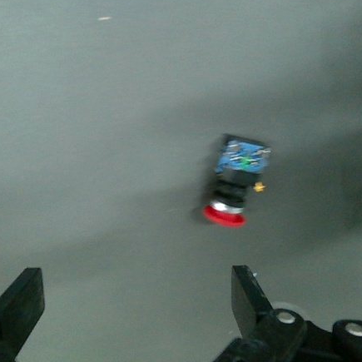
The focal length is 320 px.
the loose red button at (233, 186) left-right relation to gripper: right
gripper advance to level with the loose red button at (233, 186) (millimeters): 122
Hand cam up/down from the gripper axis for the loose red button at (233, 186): up
